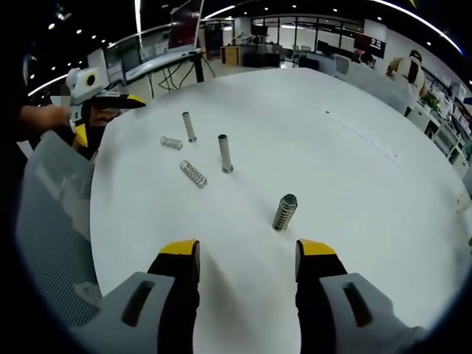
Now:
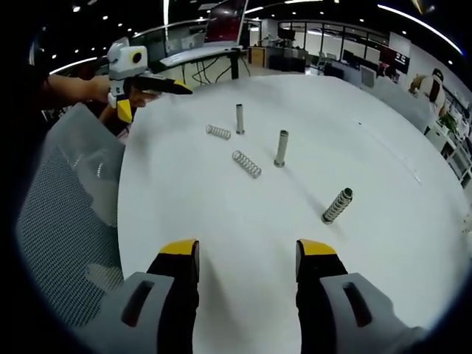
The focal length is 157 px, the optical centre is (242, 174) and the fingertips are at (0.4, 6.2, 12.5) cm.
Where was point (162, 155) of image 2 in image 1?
[123, 172]
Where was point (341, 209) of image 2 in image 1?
[288, 217]
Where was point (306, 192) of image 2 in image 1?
[256, 197]
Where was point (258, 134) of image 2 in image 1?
[210, 140]
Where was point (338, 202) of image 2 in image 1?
[282, 210]
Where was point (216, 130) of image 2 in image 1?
[169, 141]
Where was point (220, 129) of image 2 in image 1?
[172, 140]
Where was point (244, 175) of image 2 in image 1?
[191, 185]
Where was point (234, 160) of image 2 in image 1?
[182, 170]
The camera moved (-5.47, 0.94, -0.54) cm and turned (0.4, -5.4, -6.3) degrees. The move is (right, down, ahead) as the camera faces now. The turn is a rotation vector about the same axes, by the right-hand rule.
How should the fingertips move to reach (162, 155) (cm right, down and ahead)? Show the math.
In image 1: (123, 172)
Lens distortion: too large to triangulate
Depth ≈ 25.8 cm
Right of the camera ≈ -14.6 cm
Down from the camera ≈ -3.6 cm
From the fingertips = (right, down, depth) − fingertips = (-14.6, -3.6, 25.8) − (0.4, 6.2, 12.5) = (-15.0, -9.8, 13.3) cm
Is that point where the fingertips would close? no
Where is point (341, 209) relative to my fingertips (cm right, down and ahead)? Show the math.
In image 1: (288, 217)
Lens distortion: too large to triangulate
Depth ≈ 14.4 cm
Right of the camera ≈ 10.7 cm
Down from the camera ≈ 3.8 cm
From the fingertips = (right, down, depth) − fingertips = (10.7, 3.8, 14.4) − (0.4, 6.2, 12.5) = (10.3, -2.4, 1.9) cm
Is that point where the fingertips would close? no
